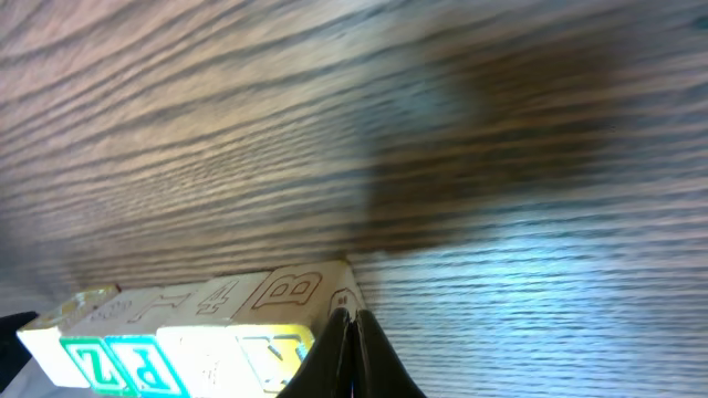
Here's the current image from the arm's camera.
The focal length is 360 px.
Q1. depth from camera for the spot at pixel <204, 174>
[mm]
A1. About 120 mm from the camera.

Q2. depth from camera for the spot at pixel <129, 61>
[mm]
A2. About 112 mm from the camera.

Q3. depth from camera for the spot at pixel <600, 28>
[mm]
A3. About 71 mm from the camera.

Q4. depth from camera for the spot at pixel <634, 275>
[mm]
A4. About 88 mm from the camera.

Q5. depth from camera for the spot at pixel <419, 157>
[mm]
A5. About 94 mm from the camera.

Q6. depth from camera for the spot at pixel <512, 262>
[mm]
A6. About 97 mm from the camera.

